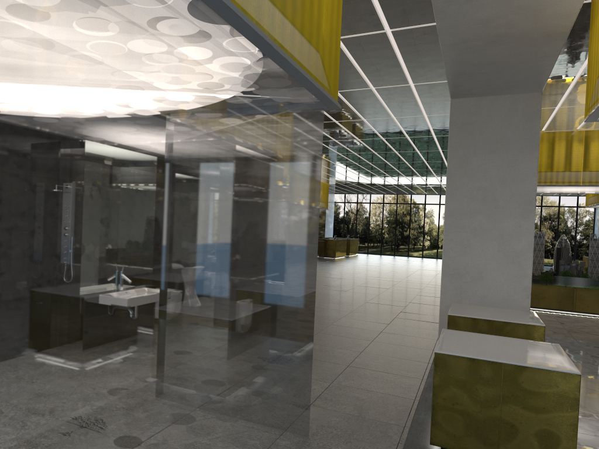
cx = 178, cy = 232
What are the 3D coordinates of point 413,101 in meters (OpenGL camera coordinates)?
(6.23, 3.46, -13.19)

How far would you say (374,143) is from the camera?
19.9 meters

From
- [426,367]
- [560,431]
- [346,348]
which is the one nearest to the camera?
[560,431]

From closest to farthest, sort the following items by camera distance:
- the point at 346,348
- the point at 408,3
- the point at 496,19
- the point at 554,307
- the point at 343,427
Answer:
the point at 343,427
the point at 496,19
the point at 408,3
the point at 346,348
the point at 554,307

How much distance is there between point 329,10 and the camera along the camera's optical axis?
5.34 metres

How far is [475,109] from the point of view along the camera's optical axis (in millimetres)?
10558

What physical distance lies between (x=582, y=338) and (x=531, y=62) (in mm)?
7887

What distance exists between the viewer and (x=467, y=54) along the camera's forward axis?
8.06 m

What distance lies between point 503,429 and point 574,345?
27.8 feet

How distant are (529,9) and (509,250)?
18.2 feet

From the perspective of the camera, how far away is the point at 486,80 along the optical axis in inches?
370

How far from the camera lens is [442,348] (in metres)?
5.70

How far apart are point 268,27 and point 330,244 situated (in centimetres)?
3807

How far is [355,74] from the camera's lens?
1111 centimetres

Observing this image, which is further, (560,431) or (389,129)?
(389,129)

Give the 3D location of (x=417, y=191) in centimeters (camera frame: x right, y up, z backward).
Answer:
(2071, 351, -4309)

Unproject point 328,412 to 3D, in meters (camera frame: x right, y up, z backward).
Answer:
(2.00, -2.41, -6.67)

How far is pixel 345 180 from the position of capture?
3636 cm

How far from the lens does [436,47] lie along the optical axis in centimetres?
927

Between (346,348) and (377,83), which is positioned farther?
(377,83)

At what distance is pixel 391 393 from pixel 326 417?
166 cm

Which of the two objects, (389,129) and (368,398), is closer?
(368,398)

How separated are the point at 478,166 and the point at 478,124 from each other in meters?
0.88
